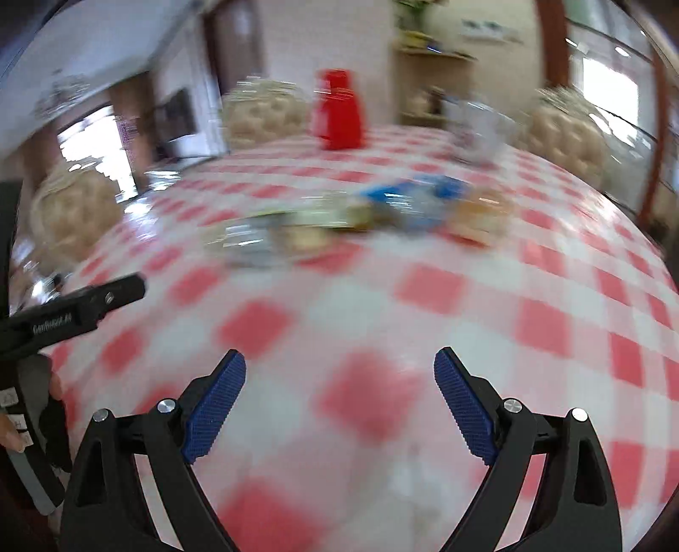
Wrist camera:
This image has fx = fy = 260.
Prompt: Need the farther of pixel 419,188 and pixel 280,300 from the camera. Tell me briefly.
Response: Pixel 419,188, by depth.

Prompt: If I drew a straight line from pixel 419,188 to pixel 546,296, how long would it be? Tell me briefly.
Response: About 20.2 cm apart.

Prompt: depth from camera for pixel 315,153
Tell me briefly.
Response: 63.6 cm.

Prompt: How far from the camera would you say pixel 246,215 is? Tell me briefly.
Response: Maybe 38.1 cm.

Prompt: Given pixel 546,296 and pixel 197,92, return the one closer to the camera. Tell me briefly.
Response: pixel 546,296

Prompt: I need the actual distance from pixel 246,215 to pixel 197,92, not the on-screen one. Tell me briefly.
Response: Estimated: 299.4 cm.

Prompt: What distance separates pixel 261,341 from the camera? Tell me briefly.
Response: 20.0 cm or so.

